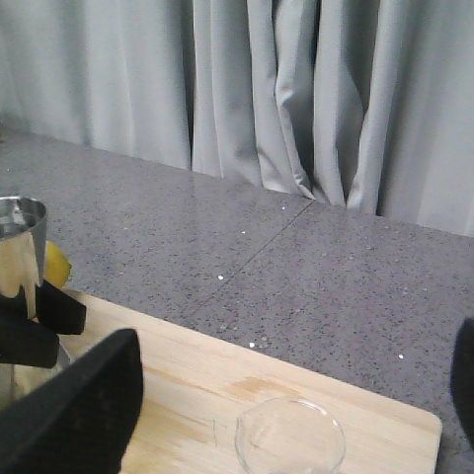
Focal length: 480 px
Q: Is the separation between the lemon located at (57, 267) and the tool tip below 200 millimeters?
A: no
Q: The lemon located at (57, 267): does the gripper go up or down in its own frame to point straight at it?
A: down
